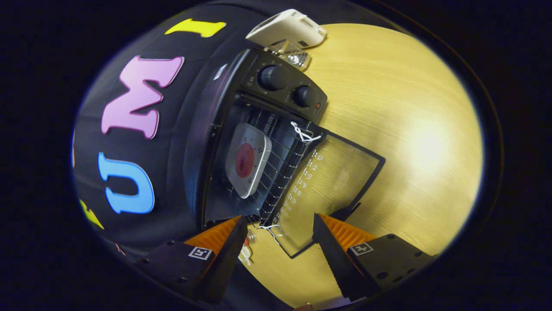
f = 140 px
### Not the pixel distance, the real one: how far is the door handle at 349,211 from point 382,135? Say it as you would aloud.
One hundred fifty-one millimetres

### Not the pixel distance, the real one: how far is point 268,218 from point 318,137? Say it as you would aloud.
Two hundred three millimetres

### Not the pixel distance, the real one: how far is point 343,193 from point 310,185? Say it as you would aloud.
Sixty millimetres

### Not the pixel distance, the real one: how far is point 381,107 from point 313,122? Say it as you would aloud.
One hundred thirty-two millimetres

### From the camera, how far is point 381,107? Say it as you would aloud.
One hundred seventy-eight millimetres

### Who is nearer to the camera, the door handle at 349,211 or point 268,218?
The door handle at 349,211

